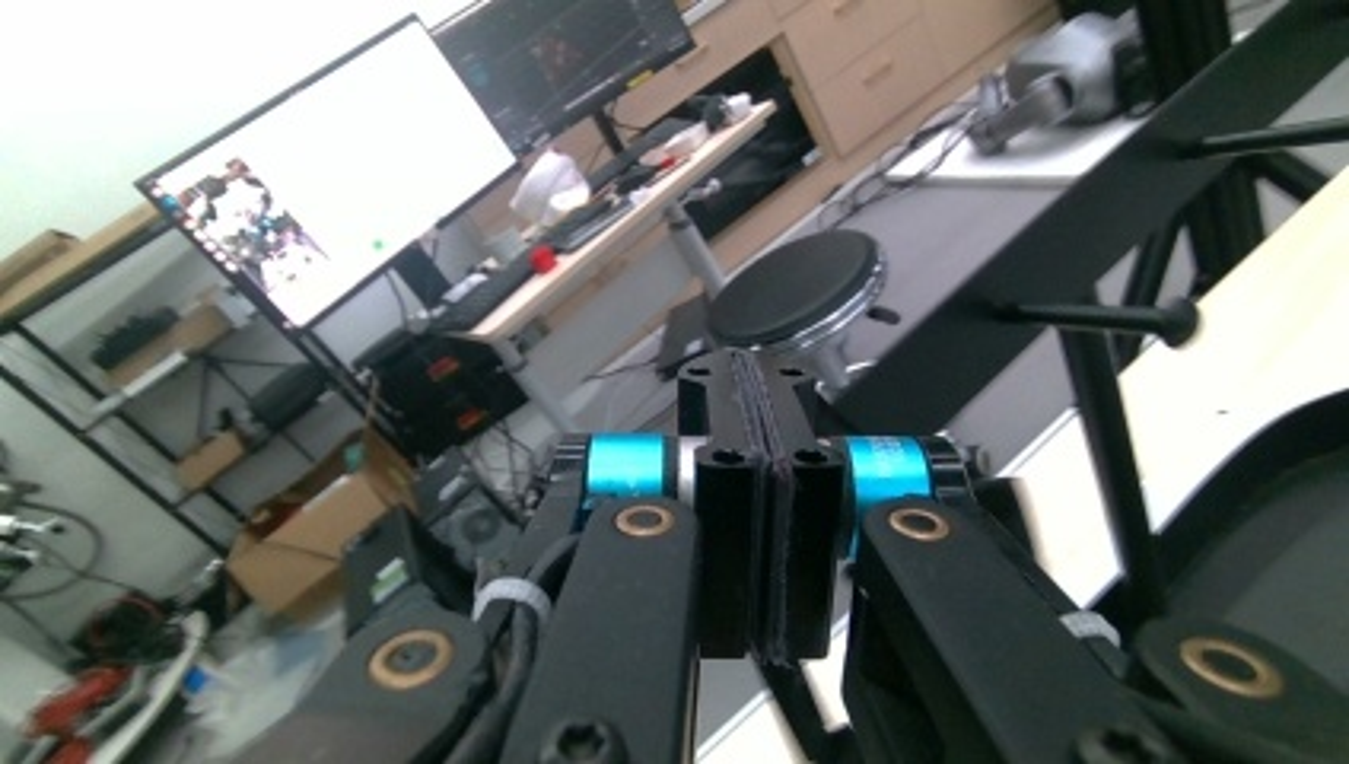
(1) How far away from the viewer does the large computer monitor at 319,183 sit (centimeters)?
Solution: 132.4 cm
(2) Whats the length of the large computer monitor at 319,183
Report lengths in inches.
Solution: 23.4 in
